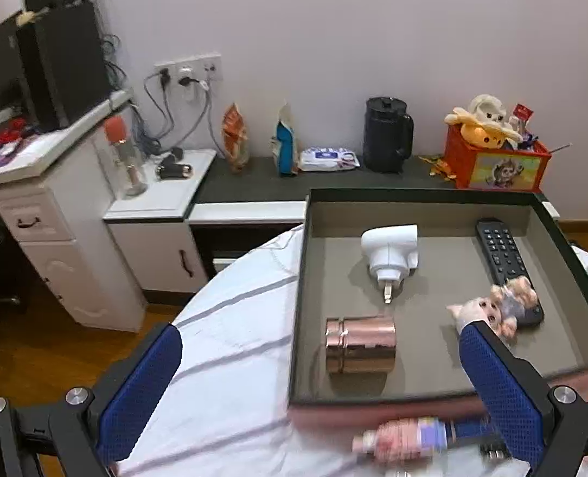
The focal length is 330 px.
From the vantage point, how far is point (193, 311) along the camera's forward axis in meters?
0.323

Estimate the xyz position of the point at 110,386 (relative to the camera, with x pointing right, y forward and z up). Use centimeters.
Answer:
(-4.8, 7.2, -3.9)

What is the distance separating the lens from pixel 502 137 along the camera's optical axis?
0.813 metres

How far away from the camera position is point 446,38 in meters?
0.859

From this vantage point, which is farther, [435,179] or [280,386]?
[435,179]

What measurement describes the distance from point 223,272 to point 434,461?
0.923 feet

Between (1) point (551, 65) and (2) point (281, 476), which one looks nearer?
(2) point (281, 476)

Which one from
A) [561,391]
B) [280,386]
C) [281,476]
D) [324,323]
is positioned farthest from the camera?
[324,323]

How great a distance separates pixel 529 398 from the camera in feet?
0.198

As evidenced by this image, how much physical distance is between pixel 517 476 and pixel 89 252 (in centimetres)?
108.0

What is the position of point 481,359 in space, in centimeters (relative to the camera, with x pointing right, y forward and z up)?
(5.7, 8.7, -3.8)

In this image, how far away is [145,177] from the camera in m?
1.038

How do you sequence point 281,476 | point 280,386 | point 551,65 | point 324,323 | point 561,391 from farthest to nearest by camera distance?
1. point 551,65
2. point 324,323
3. point 280,386
4. point 281,476
5. point 561,391

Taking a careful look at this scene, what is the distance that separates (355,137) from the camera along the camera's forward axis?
113.0cm

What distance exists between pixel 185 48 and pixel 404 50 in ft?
2.383

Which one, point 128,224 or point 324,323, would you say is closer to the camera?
point 324,323

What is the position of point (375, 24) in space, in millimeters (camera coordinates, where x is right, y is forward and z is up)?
(244, 864, 666)

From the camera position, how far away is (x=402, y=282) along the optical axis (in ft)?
1.065

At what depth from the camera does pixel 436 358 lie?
25.6 cm

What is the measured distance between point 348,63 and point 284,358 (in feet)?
3.189

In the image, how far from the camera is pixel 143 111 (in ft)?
3.600

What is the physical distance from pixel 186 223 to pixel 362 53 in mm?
758

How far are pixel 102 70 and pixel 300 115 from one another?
725mm
